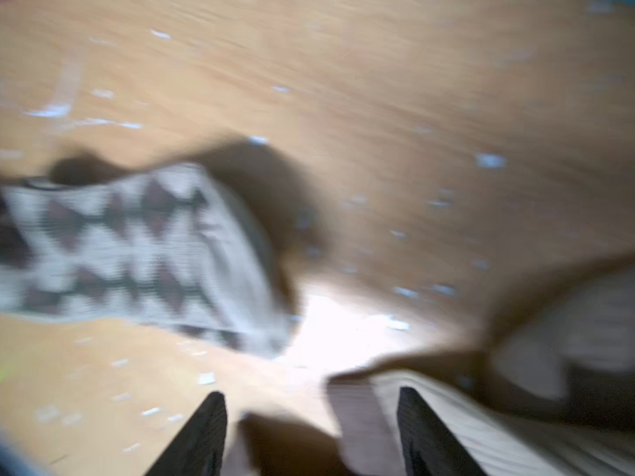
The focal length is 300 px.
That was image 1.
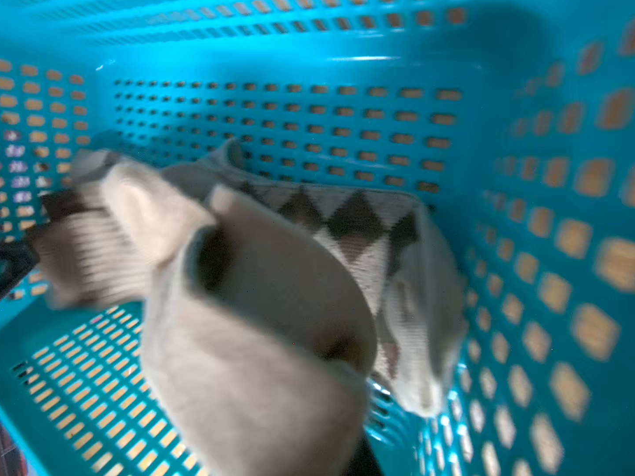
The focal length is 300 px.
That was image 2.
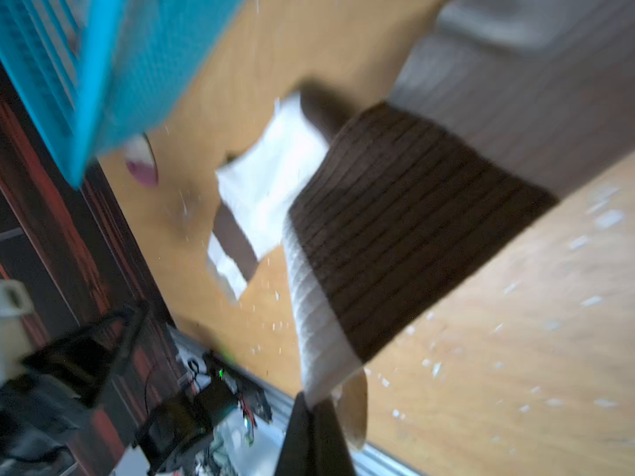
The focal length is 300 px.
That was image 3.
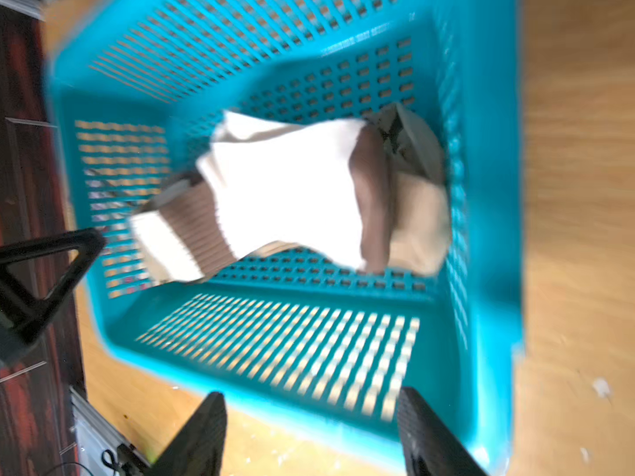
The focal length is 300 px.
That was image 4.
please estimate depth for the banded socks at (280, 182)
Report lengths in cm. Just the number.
19.7
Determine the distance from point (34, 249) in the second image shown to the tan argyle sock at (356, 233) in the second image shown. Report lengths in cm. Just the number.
20.6
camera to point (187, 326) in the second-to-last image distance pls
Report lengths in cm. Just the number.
55.4
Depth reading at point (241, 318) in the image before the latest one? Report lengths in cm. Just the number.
38.1
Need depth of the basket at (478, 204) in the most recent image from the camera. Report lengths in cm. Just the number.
11.1
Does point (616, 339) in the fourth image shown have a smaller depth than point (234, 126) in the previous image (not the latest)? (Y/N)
Y
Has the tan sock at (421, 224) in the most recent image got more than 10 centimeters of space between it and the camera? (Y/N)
Y
